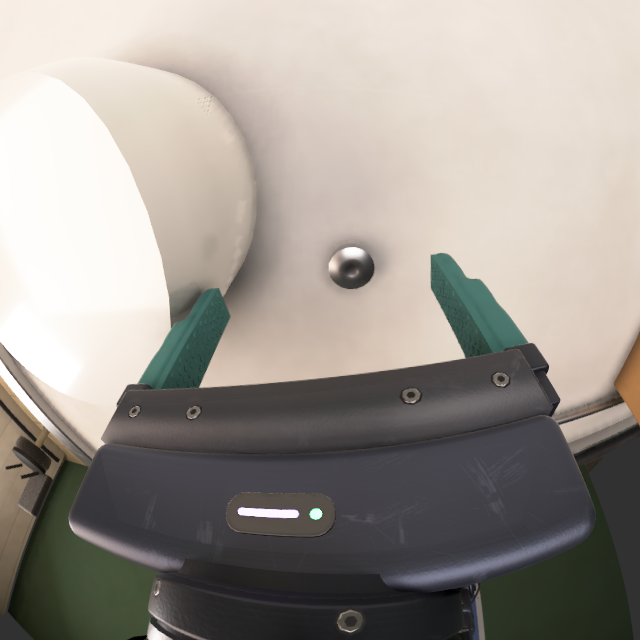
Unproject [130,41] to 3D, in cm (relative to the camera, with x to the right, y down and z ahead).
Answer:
(-16.4, -24.1, 13.7)

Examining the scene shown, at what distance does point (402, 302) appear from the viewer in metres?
0.284

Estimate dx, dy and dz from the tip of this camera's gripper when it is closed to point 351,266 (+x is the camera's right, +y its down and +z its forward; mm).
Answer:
(25, -28, 94)

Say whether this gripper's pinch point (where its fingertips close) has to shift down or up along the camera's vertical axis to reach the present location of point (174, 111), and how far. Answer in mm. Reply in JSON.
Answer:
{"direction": "up", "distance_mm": 88}

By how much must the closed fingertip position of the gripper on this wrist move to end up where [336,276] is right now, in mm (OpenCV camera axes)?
(12, -20, 101)

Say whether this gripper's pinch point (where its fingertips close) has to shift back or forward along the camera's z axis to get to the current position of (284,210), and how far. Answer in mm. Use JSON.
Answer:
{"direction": "forward", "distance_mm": 85}

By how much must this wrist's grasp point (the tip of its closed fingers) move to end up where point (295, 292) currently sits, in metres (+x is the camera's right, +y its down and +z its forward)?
(-0.025, -0.009, 0.131)

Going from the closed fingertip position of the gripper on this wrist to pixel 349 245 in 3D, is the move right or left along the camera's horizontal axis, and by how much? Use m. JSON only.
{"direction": "right", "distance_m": 0.023}

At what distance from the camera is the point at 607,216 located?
20.4 cm

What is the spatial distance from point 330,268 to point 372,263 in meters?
0.036

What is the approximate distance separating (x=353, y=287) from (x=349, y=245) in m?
0.038

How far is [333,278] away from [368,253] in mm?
37

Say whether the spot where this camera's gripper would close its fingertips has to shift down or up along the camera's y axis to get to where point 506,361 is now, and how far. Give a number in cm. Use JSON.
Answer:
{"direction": "down", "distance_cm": 2.7}

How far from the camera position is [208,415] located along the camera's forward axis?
6.4 centimetres

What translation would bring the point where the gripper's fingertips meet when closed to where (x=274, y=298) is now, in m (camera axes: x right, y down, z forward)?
(-0.046, -0.004, 0.136)

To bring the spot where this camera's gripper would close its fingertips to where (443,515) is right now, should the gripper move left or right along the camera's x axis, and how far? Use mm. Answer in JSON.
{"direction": "right", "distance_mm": 17}

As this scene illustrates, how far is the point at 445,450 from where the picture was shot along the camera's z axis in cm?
4.6

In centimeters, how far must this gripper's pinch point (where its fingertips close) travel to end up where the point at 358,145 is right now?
13.2

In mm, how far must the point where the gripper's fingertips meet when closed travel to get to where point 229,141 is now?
123

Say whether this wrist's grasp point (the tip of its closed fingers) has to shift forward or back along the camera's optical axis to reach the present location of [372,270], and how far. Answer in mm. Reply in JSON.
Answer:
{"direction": "forward", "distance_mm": 98}
